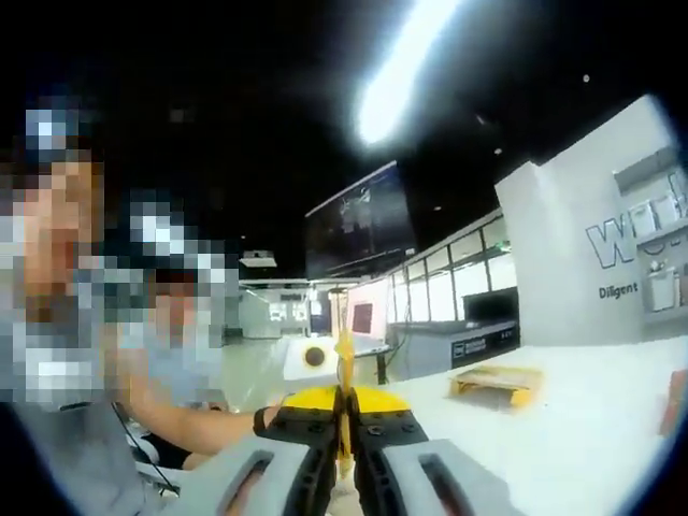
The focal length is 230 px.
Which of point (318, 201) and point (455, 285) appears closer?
point (318, 201)

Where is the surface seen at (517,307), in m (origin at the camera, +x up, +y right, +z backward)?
(-0.392, 2.388, -2.503)

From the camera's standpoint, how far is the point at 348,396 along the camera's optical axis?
0.098 metres

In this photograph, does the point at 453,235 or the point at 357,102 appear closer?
the point at 357,102

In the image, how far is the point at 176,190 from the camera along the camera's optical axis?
231.5 cm

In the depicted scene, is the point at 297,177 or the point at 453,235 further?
the point at 453,235

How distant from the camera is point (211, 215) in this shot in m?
3.017

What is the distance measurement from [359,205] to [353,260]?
21.7 cm

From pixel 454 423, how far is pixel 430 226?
4084 mm

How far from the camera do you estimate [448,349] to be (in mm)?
2067

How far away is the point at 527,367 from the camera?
56.0 centimetres

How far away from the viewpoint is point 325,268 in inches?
38.99

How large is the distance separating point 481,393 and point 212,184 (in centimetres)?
327.4

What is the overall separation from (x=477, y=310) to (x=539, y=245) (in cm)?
181.7

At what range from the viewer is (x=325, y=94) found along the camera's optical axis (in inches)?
59.35

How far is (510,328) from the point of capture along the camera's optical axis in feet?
7.473

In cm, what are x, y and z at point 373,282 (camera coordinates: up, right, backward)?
(-0.9, 10.2, -85.7)

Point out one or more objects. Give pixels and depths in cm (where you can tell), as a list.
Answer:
- flat yellow tray (497, 384): 40.0 cm
- white table (581, 430)
